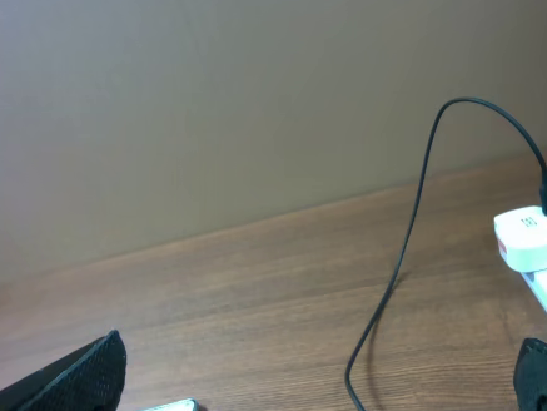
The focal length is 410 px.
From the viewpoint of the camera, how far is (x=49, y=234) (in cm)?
78.0

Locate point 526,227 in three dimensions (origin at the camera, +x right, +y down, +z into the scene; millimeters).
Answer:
(205, 18, 307)

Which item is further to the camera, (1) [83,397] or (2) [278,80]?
(2) [278,80]

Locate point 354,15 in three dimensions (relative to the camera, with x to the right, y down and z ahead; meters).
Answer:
(0.105, -0.243, 0.510)

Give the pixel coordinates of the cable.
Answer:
(402, 254)

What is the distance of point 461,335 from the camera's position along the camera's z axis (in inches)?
12.23

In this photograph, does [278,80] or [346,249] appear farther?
[278,80]

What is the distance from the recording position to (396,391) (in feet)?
0.953

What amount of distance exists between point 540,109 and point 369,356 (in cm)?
42.3

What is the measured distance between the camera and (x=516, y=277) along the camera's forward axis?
341mm

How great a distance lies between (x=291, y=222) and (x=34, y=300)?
461mm

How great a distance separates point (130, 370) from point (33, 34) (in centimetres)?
48.3

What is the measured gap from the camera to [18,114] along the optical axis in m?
0.676

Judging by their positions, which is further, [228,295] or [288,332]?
[228,295]

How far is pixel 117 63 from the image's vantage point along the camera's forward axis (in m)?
0.604

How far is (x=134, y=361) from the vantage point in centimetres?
45.5

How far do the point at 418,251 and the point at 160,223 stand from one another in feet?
1.490

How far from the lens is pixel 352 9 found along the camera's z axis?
50.7 centimetres
